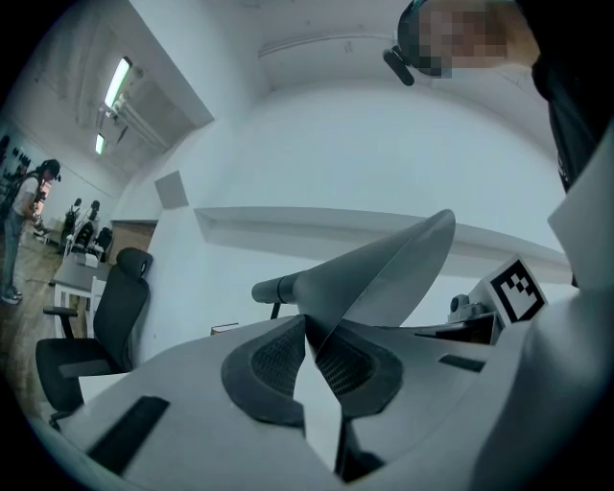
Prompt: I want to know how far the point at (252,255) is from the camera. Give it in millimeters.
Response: The range from the camera to the point at (252,255) is 683 millimeters.

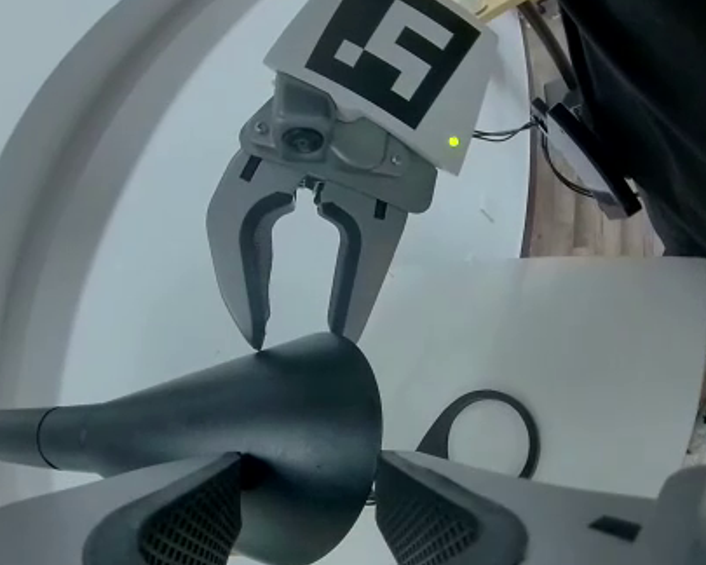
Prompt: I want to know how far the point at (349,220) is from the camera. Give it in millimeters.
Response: The range from the camera to the point at (349,220) is 144 millimeters.

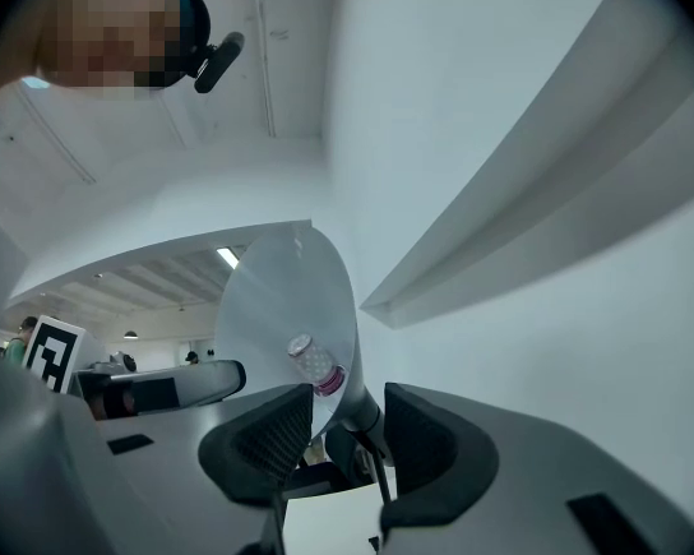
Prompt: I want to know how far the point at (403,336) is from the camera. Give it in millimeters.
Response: The range from the camera to the point at (403,336) is 855 millimeters.

